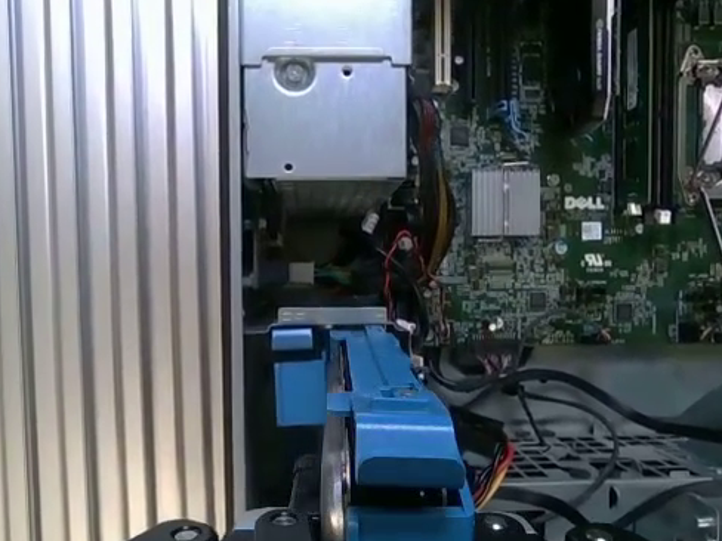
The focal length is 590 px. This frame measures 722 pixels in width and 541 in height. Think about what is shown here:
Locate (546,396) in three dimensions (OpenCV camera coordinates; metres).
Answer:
(0.125, 0.086, 0.398)

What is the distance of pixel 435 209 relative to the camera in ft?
1.033

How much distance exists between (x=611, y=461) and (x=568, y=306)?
0.110m

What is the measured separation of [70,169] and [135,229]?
5.8 centimetres

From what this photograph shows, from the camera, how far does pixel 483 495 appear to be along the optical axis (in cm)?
21.4

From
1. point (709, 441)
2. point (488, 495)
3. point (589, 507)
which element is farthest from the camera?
point (709, 441)

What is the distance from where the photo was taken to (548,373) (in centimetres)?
38.6

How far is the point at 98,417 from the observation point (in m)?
0.375

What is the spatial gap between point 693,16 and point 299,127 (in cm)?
31.2

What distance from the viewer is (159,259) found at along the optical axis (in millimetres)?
383

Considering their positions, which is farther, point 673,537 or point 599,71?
point 599,71

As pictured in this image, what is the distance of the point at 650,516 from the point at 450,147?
237 mm

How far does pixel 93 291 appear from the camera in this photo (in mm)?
377

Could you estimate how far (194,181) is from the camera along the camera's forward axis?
0.387 m

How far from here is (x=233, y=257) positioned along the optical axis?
0.724 feet

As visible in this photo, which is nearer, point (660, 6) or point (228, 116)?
point (228, 116)

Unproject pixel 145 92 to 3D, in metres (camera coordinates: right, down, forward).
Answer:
(-0.142, -0.117, 0.384)

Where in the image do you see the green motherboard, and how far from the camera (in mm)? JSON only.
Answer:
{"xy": [595, 241], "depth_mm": 392}
